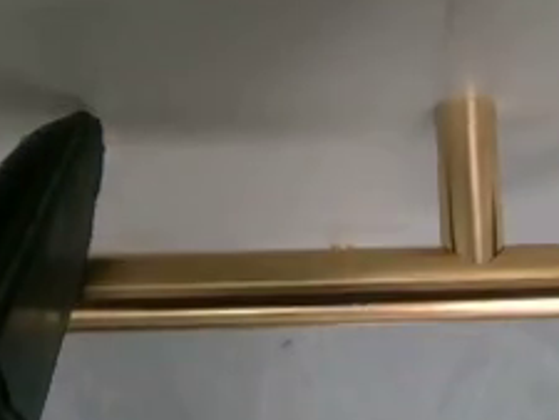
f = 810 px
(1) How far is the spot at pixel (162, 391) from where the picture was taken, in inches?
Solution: 21.2in
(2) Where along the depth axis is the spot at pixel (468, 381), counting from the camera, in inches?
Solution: 21.5in
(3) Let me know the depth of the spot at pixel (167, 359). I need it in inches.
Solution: 21.3in
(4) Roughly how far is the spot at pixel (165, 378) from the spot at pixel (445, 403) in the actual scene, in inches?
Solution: 7.3in
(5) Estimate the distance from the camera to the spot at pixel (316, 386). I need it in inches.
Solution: 21.4in
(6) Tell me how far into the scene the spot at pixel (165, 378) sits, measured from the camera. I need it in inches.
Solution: 21.2in
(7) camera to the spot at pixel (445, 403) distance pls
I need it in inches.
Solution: 21.4in
